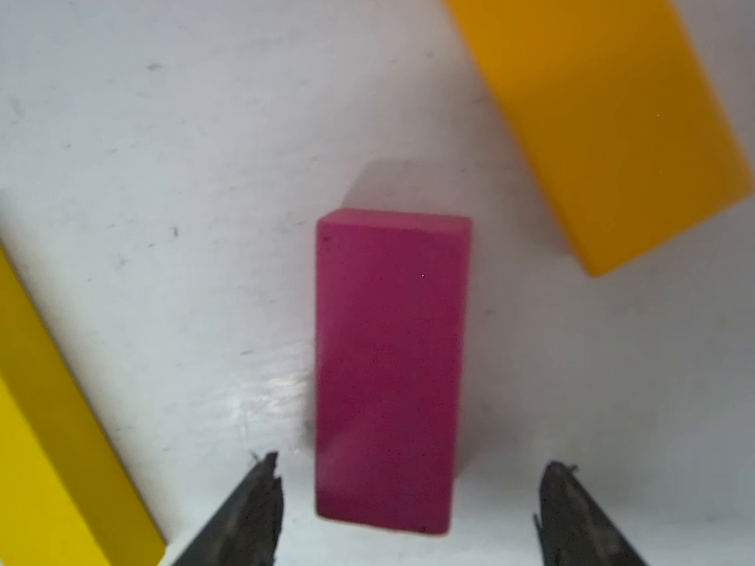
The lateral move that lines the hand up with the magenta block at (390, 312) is 0.6 cm left.
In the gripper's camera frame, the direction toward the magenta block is up.
